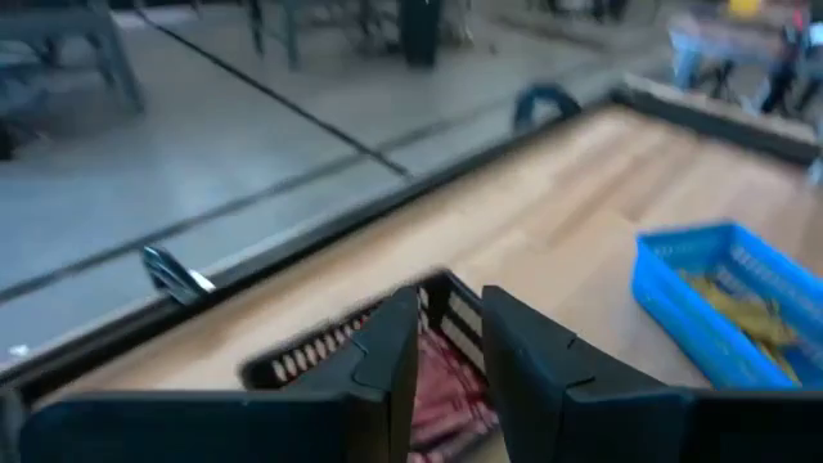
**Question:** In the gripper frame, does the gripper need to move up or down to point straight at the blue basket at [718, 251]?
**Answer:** To aim directly at the blue basket at [718, 251], the end effector must shift, in its own frame, down.

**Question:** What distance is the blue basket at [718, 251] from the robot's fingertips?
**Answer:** The straight-line distance between the gripper tips and the blue basket at [718, 251] is 37.9 centimetres.

